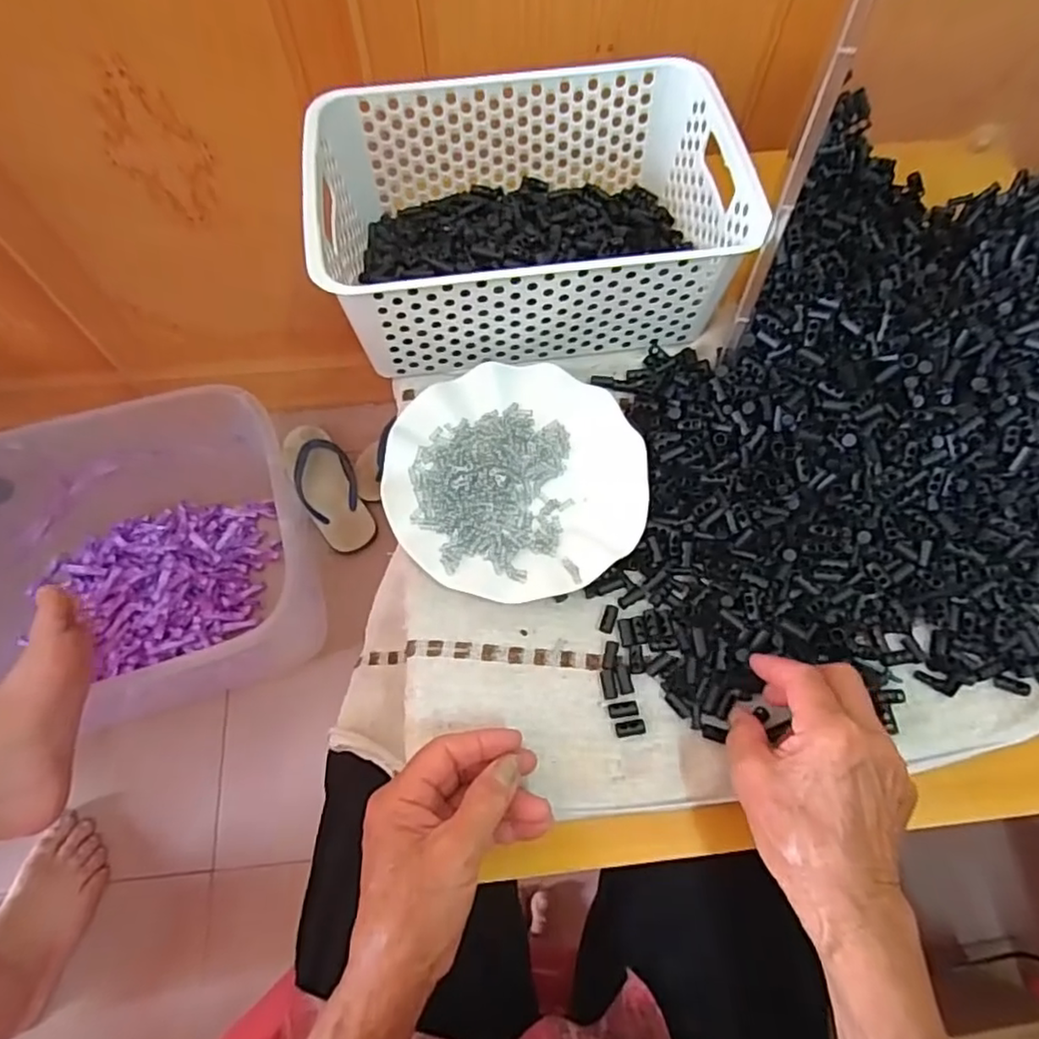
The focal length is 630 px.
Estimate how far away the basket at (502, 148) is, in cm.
49.2
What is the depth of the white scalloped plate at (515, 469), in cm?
45.9
